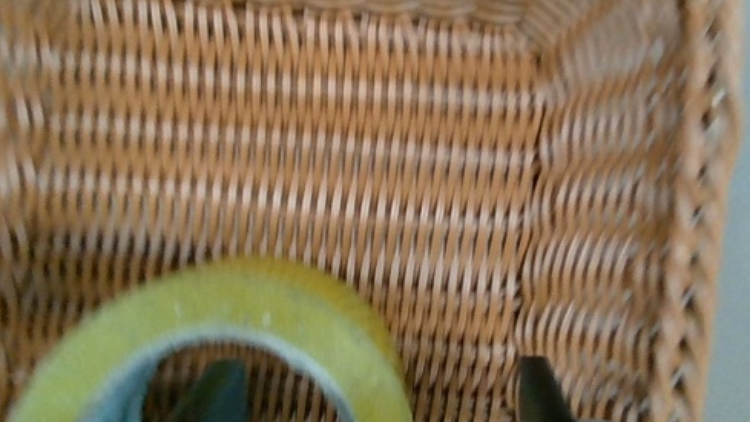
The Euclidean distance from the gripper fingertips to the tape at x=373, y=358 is one centimetre.
